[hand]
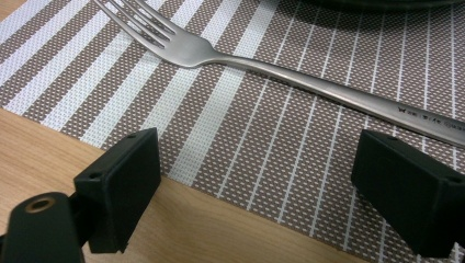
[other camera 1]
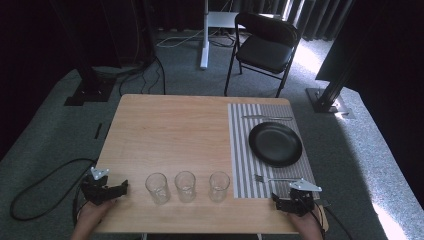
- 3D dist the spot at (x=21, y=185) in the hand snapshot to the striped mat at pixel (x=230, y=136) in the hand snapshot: 3.6 inches.
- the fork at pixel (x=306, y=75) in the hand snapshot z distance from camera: 4.7 inches.
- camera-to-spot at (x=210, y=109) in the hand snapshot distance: 4.5 inches.
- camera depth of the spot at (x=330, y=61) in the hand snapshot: 5.1 inches.
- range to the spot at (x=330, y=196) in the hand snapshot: 3.8 inches.
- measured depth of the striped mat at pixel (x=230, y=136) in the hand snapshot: 4.3 inches.
